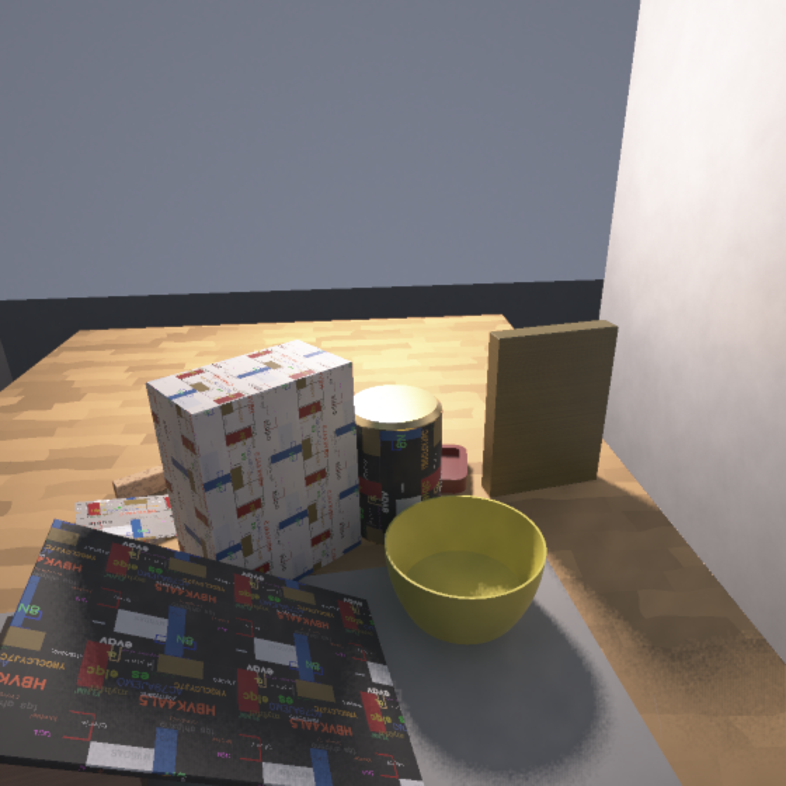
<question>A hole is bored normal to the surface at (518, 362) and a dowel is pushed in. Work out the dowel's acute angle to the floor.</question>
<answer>Approximately 0°.</answer>
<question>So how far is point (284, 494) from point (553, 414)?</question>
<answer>Approximately 24.1 cm.</answer>
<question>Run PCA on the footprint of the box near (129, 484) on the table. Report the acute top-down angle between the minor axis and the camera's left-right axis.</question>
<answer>Approximately 53°.</answer>
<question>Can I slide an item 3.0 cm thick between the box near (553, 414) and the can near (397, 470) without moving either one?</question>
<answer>Yes.</answer>
